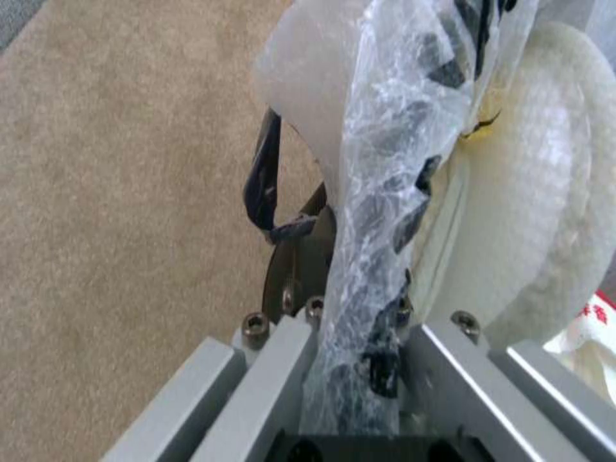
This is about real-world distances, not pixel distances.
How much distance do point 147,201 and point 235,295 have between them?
0.480 ft

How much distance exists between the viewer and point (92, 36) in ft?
1.520

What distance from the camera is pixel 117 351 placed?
13.22 inches

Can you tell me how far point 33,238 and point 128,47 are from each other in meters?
0.248

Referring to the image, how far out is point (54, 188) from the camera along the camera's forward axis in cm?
37.8

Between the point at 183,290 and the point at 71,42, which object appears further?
the point at 71,42

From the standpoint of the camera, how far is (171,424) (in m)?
0.063

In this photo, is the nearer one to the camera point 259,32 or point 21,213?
point 21,213

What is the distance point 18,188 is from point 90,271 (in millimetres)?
121

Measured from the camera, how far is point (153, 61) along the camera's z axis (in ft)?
1.544

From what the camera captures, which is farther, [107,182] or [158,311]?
[107,182]

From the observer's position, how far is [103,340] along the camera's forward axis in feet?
1.104

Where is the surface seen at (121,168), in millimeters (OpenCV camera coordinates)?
(-242, -63, 405)

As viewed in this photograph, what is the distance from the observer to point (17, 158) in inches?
14.99

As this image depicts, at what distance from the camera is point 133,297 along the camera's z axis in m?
0.357

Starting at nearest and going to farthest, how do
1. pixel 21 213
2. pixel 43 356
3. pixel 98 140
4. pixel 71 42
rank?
1. pixel 43 356
2. pixel 21 213
3. pixel 98 140
4. pixel 71 42

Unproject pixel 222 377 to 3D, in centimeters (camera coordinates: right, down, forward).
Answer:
(-2.1, 2.7, 7.7)

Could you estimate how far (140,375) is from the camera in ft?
1.093

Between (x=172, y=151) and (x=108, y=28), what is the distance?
19.6 cm

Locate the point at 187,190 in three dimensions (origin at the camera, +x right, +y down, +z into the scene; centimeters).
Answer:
(-15.9, -4.2, 41.5)

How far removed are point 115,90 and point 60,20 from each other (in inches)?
5.09

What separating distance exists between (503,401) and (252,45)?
54.4 centimetres

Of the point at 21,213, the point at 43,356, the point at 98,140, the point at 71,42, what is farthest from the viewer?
the point at 71,42
